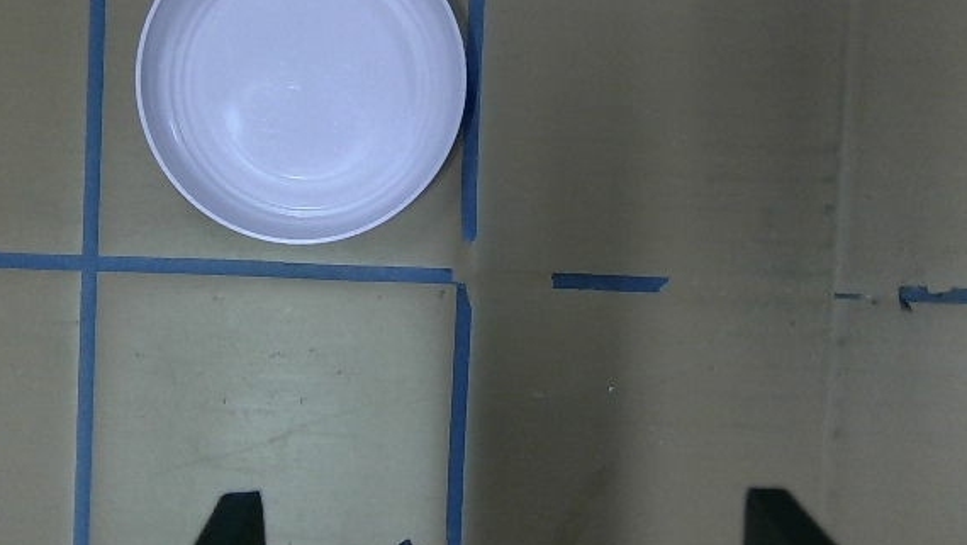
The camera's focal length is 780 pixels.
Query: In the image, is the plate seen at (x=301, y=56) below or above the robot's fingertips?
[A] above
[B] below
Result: A
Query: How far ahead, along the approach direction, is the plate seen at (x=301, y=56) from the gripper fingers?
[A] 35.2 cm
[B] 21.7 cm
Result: A
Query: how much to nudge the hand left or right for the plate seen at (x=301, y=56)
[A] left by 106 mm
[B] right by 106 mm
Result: A
